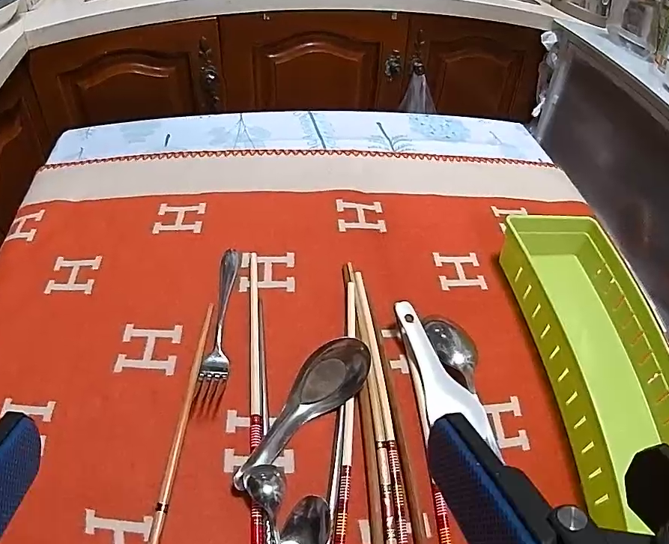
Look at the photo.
Find the depth of the fork. Tell me briefly.
Answer:
I'd say 0.343 meters.
Taking depth into account, what's the distance between point [180, 284] and point [88, 10]? Tell me briefly.
Answer:
Close to 0.631 meters.
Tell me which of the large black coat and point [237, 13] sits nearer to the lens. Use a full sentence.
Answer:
I don't see any large black coat in this image.
Estimate the distance from the camera to point [534, 229]. Tell me briefly.
Answer:
Depth: 0.420 meters.
Estimate how far from the lens the empty green tray is. Tell me briefly.
Answer:
Depth: 0.358 meters.
Could you work out the distance between point [180, 337] and the white ceramic spoon at pixel [437, 378]? Tell me briefly.
Answer:
I get 0.197 meters.
Locate a large steel spoon with one point.
Answer:
[318, 390]
